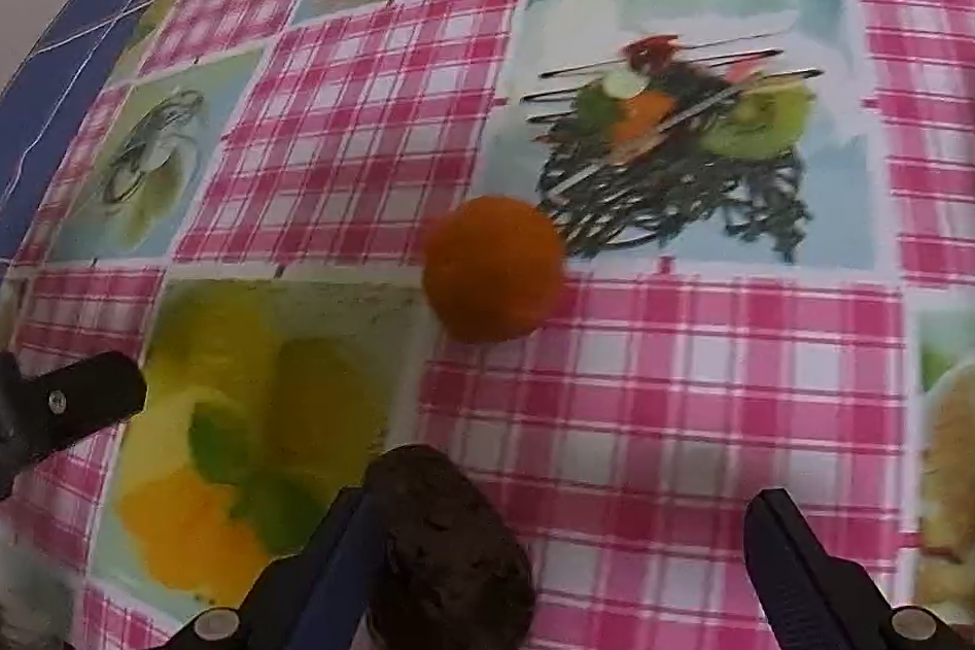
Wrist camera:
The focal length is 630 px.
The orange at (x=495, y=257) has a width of 3 centimeters.
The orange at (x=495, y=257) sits 14 centimeters from the camera.
